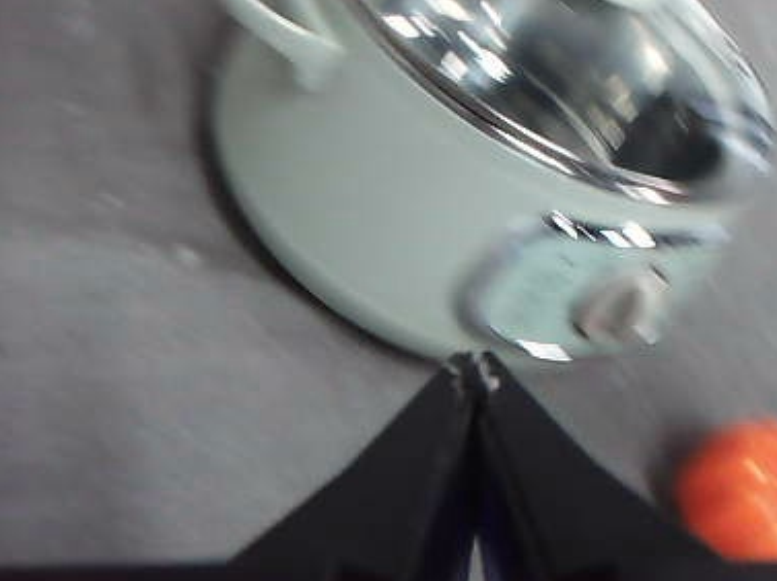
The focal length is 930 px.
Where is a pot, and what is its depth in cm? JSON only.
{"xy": [491, 132], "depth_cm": 33.2}
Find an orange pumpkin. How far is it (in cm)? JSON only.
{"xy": [761, 493], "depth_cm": 40.3}
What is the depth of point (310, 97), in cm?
36.4
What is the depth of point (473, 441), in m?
0.111
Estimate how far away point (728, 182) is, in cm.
40.0
